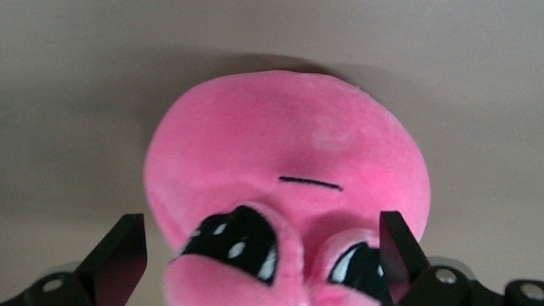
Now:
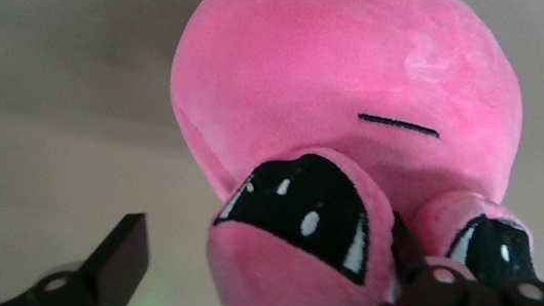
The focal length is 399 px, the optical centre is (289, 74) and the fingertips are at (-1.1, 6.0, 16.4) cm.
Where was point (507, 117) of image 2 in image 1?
[404, 175]
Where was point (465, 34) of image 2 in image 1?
[360, 115]
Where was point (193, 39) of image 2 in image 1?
[161, 135]
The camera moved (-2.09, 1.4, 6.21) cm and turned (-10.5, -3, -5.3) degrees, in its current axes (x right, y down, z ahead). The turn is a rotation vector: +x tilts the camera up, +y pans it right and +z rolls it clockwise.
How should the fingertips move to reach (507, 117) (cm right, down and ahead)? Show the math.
In image 1: (404, 175)
Lens distortion: small
With the camera's turn undone = (404, 175) rotated by (10.5, 3, 5.3) degrees = (417, 112)
Parallax in x = 417 − 507 = -90 px
Pixels from centre = 417 − 289 = 128 px
Depth = (focal length × move right − pixels from centre × move ahead) / parallax = (399 × (-2.09) − 128 × 6.21) / (-90) = (-833.91 − 794.88) / (-90) = -1628.79 / (-90) = 18.1 cm
Right of the camera = (x − centre x) × depth / focal length = (507 − 289) × 18.1 / 399 = 9.9 cm
Down from the camera = (y − centre y) × depth / focal length = (117 − 74) × 18.1 / 399 = 2.0 cm
From the fingertips = (right, down, depth) − fingertips = (9.9, 2.0, 18.1) − (-1.1, 6.0, 16.4) = (11.0, -4.0, 1.7) cm
Would the fingertips close on that exact spot? no
